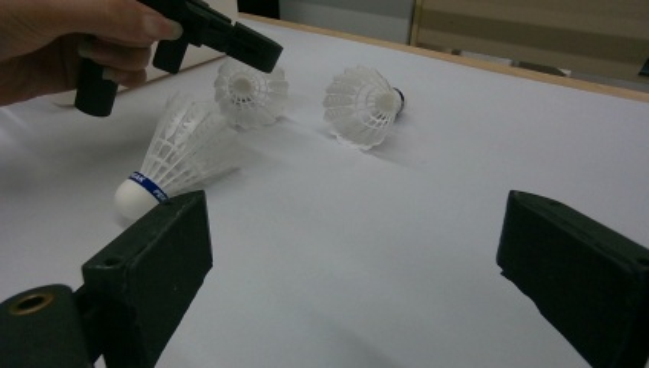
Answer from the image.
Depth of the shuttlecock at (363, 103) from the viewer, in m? about 0.26 meters
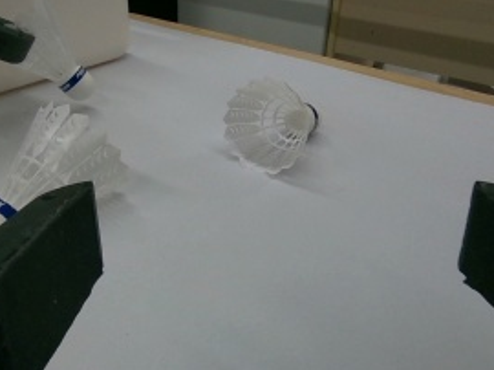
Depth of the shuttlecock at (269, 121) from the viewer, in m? about 0.27 meters
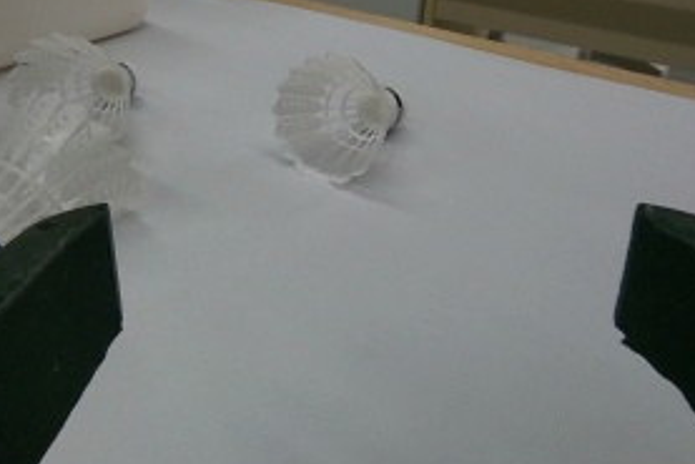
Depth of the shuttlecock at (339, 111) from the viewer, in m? about 0.27 meters
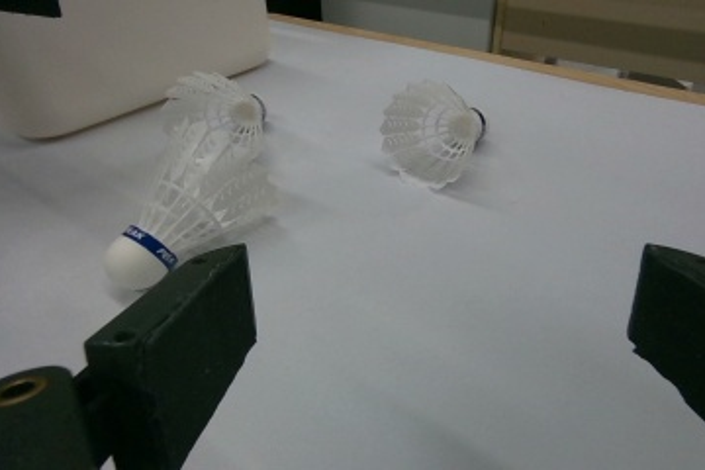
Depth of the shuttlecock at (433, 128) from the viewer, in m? about 0.26 meters
